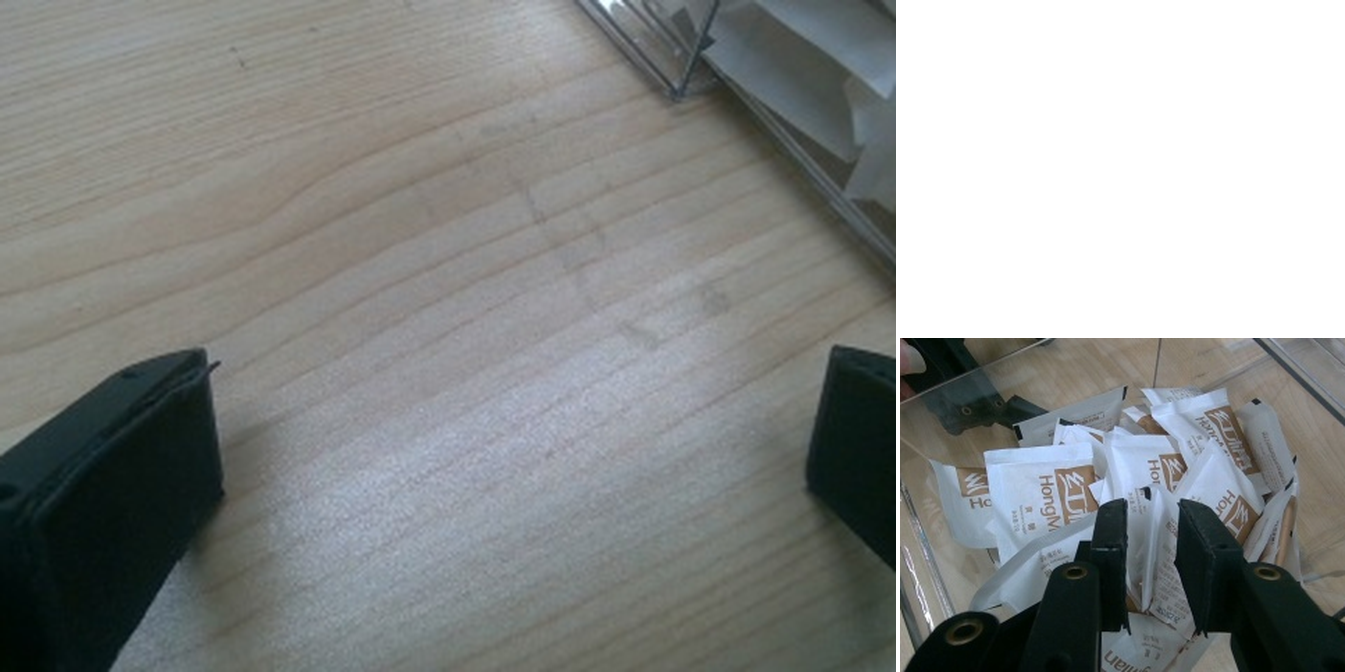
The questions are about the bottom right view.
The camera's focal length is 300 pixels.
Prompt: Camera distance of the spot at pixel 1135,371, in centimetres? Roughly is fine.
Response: 25

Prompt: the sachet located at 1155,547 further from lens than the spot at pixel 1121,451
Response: no

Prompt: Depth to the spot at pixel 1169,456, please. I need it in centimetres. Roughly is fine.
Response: 15

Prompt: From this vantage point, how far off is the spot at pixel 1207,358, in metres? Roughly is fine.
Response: 0.26

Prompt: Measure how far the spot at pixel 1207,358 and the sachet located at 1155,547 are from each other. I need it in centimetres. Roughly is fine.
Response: 22

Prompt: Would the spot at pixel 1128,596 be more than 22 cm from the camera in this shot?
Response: no

